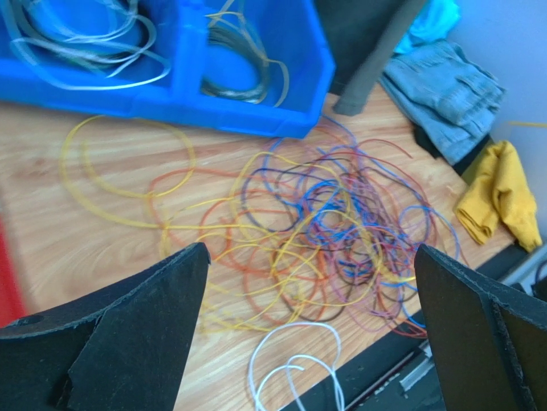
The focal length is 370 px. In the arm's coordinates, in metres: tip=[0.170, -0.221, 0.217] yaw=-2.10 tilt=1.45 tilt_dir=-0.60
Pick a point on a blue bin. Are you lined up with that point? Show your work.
Blue bin: pixel (169, 100)
Spot straight below the gripper: (187, 350)
Error right in the picture ≈ -0.068 m
Error up in the picture ≈ 0.203 m
Picture right, in the arm's axes = (cos(yaw), sin(yaw)) = (cos(-2.10), sin(-2.10)) = (-0.505, -0.863)
Picture up, in the arm's axes = (-sin(yaw), cos(yaw)) = (0.863, -0.505)
Move = error right * picture right + error up * picture up = -0.068 * (-0.505, -0.863) + 0.203 * (0.863, -0.505) = (0.210, -0.044) m
New position = tip + move = (0.170, -0.221) + (0.210, -0.044) = (0.380, -0.265) m
Length of the move = sqrt(0.210^2 + (-0.044)^2) = 0.215 m
Lined up (within 0.02 m)? 0.215 >= 0.02, so no
